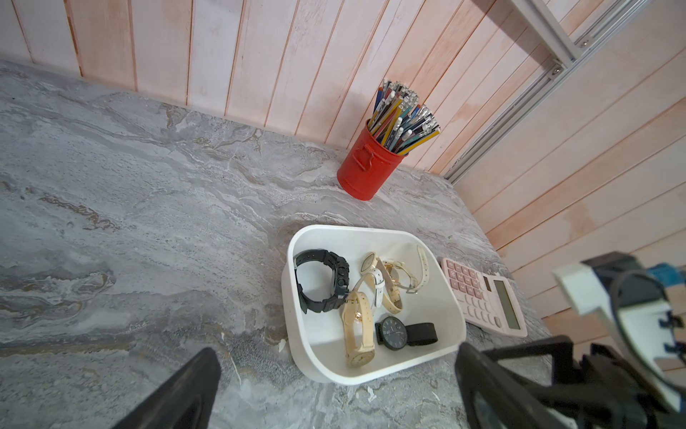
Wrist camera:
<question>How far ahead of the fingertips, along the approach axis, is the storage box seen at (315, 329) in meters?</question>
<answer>approx. 0.137 m</answer>
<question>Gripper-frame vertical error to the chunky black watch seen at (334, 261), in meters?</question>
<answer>0.101 m down</answer>
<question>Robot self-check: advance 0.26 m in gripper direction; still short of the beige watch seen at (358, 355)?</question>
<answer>no</answer>
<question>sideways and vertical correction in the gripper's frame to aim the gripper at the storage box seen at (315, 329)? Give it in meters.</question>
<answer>0.025 m to the left, 0.150 m down</answer>
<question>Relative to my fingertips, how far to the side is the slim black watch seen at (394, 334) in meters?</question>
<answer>0.076 m to the right</answer>
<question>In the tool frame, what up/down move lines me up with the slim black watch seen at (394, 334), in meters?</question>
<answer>0.183 m down</answer>
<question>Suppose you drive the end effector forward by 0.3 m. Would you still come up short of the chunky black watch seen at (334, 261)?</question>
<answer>no</answer>
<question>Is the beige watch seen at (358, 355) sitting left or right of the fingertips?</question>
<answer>right</answer>
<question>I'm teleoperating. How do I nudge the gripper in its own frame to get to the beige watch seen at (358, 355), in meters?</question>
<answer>0.023 m to the right, 0.155 m down, 0.110 m forward</answer>
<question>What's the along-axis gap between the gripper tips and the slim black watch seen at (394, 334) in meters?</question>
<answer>approx. 0.157 m</answer>
